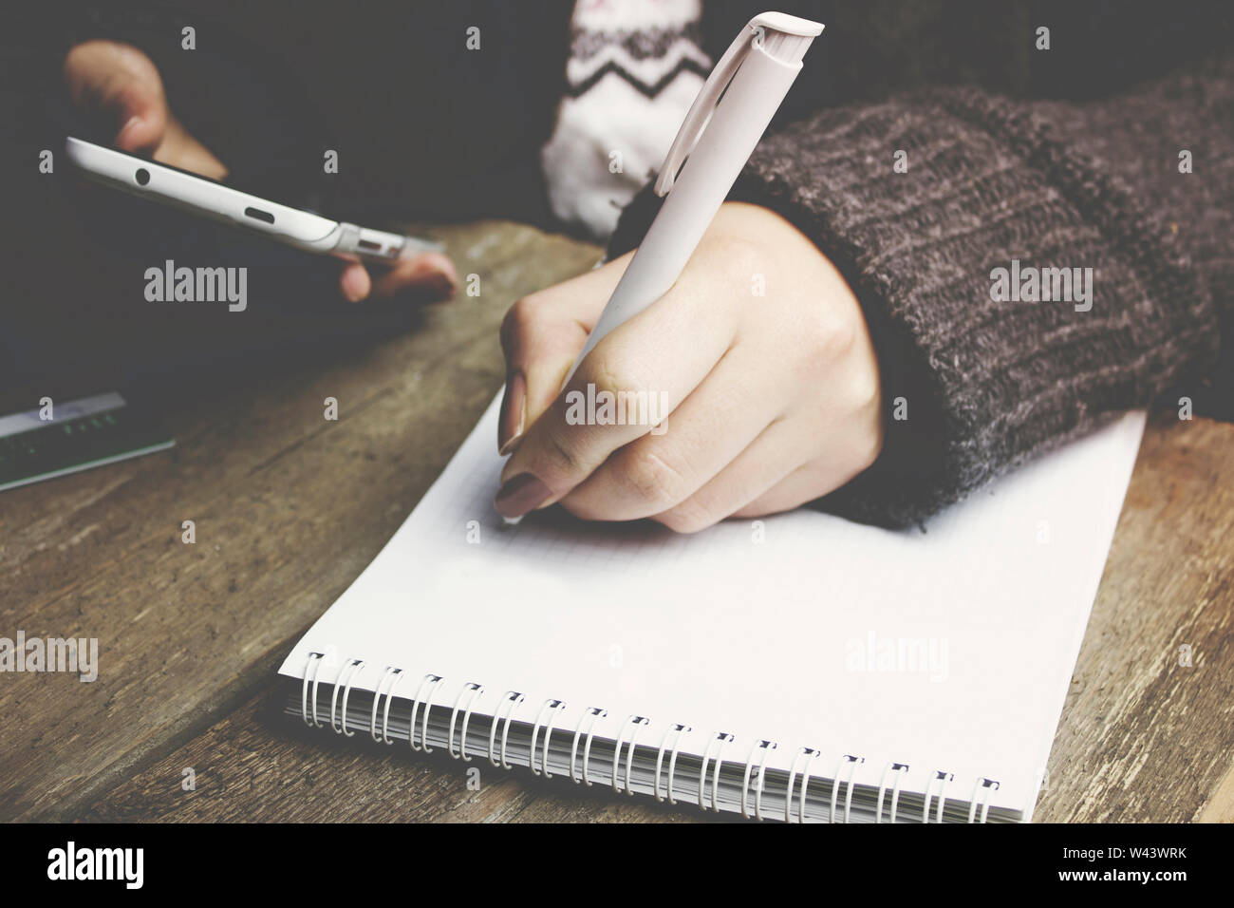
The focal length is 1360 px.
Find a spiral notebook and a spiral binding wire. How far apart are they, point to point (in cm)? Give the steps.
Spiral notebook: pixel (731, 643), depth ≈ 31.2 cm
Spiral binding wire: pixel (621, 742), depth ≈ 28.8 cm
Offset in the image plane ≈ 3.1 cm
Depth offset = 31.2 − 28.8 = 2.4 cm
Straight-line distance = √(offset in the image plane² + depth offset²) = √(3.1² + 2.4²) = 3.9 cm
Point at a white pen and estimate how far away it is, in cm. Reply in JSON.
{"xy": [704, 164], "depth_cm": 27.8}
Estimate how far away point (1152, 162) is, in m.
0.405
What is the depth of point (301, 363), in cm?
43.1
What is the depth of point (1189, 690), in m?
0.306
